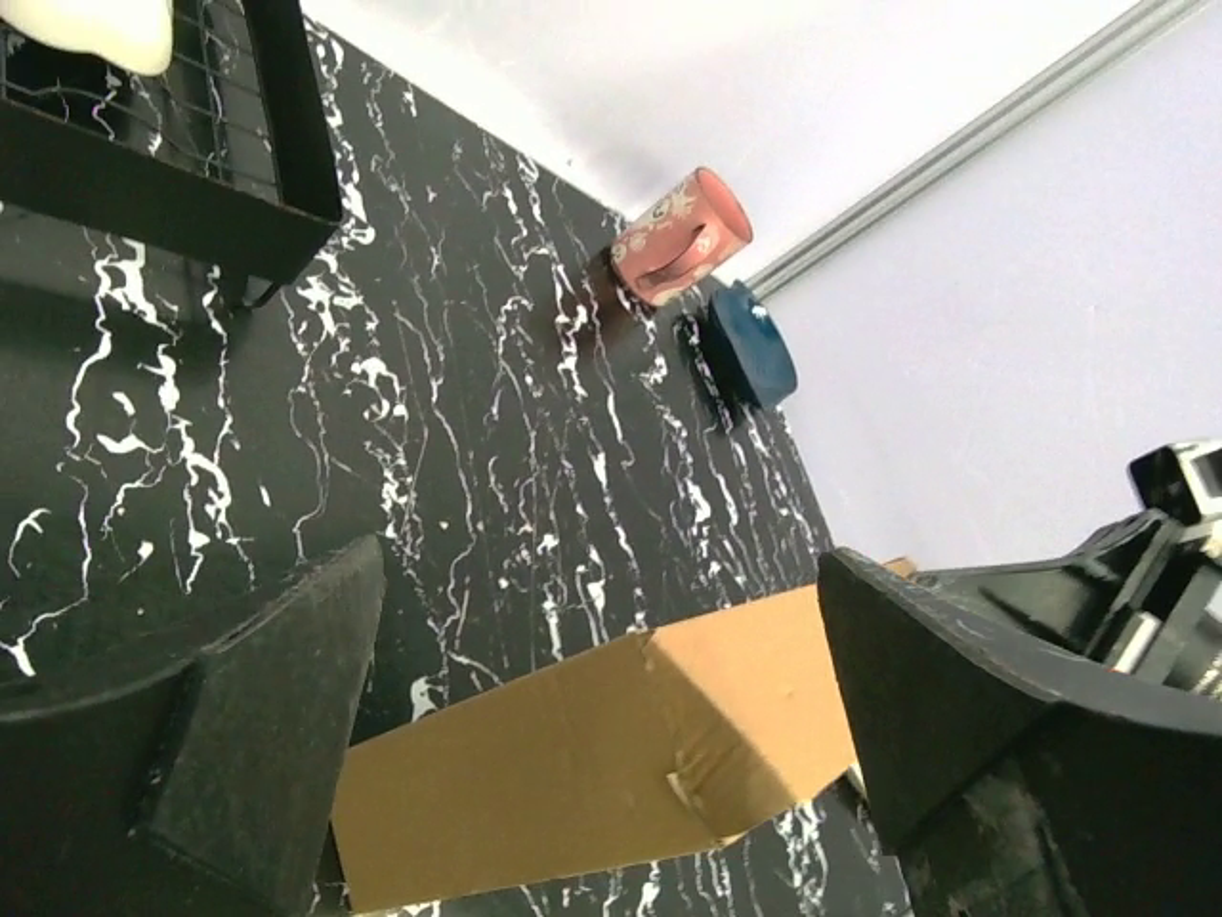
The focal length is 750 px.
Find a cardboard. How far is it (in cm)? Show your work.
Location: (652, 746)
Edges: (561, 662), (615, 865)
Size in pixels = sqrt((615 - 561)**2 + (865 - 662)**2) = 210 px
Physical size ~ 6.0 cm
Distance = focal length * physical size / size in pixels = 750 * 6.0 / 210 = 21.4 cm
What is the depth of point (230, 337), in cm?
37.1
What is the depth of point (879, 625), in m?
0.114
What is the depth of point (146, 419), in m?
0.320
